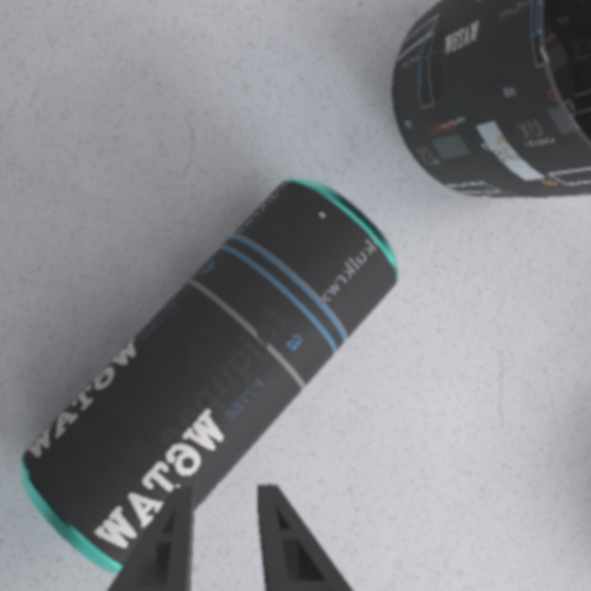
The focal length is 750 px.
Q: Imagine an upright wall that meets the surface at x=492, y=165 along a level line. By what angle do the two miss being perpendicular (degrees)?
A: 88 deg
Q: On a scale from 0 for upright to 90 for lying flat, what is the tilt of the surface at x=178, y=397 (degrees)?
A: 70 deg
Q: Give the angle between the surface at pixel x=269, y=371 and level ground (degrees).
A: 15 deg
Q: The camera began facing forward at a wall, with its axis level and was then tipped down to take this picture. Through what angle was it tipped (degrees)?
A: 71 deg
